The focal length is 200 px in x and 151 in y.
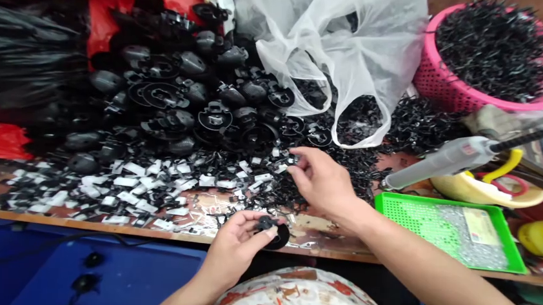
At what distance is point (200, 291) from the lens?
21.5 cm

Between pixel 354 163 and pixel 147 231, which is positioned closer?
pixel 147 231

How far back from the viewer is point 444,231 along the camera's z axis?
0.338 m

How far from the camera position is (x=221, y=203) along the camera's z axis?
0.368 metres

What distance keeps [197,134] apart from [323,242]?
1.075ft

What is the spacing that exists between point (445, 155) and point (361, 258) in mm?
253

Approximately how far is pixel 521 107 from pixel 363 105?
31.4 centimetres

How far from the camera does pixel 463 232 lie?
0.334m

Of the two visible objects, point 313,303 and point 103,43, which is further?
point 103,43

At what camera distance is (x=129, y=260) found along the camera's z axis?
0.696m

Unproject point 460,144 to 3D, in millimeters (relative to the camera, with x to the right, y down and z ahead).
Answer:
(212, -13, 209)

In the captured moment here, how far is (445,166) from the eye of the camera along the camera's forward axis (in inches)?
9.01

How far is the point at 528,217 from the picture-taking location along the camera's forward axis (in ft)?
1.201

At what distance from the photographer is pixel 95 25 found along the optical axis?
35.7 cm

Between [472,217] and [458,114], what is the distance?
0.295m

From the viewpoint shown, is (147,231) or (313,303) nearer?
(313,303)

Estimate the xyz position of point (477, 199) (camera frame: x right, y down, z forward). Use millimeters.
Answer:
(371, 111, 319)

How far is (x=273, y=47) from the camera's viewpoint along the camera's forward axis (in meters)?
0.382

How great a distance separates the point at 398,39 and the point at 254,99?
36.9 centimetres

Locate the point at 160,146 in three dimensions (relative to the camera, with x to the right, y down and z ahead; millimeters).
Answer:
(-182, -11, 361)

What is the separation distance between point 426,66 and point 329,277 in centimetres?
61.2
